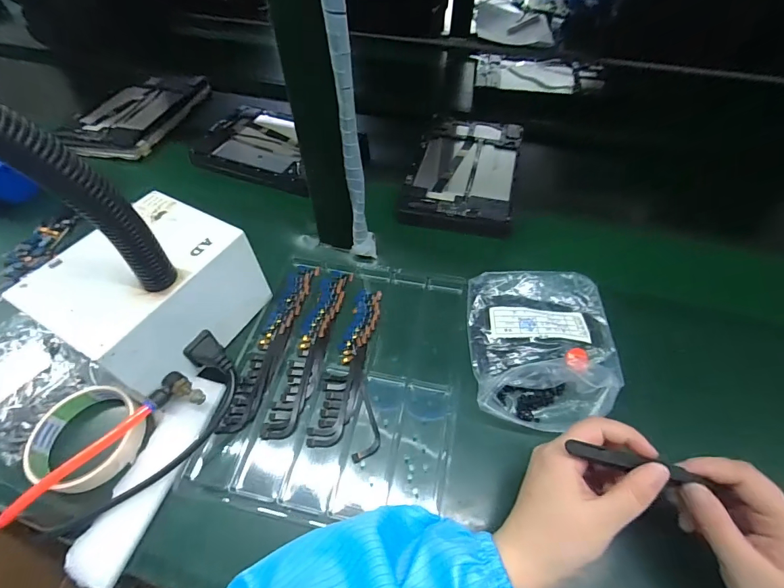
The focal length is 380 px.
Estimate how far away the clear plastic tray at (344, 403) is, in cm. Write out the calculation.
Edge pixels: (181, 474), (446, 474)
Physical size: about 26.3 cm
Size in the image = 446 - 181 = 265 px
Depth = focal length * physical size / size in the image = 380 * 26.3 / 265 = 37.7 cm
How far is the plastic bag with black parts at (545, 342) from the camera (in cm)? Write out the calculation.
Edge pixels: (545, 270), (545, 432)
Physical size: about 16.1 cm
Size in the image = 432 - 270 = 162 px
Depth = focal length * physical size / size in the image = 380 * 16.1 / 162 = 37.8 cm
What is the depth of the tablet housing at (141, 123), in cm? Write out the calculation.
Edge pixels: (79, 155), (205, 76)
Physical size: about 26.2 cm
Size in the image = sqrt((205 - 79)^2 + (155 - 76)^2) = 149 px
Depth = focal length * physical size / size in the image = 380 * 26.2 / 149 = 66.8 cm
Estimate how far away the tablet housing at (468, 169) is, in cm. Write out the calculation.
Edge pixels: (467, 121), (451, 228)
Physical size: about 15.7 cm
Size in the image = sqrt((467 - 451)^2 + (228 - 121)^2) = 108 px
Depth = focal length * physical size / size in the image = 380 * 15.7 / 108 = 55.2 cm
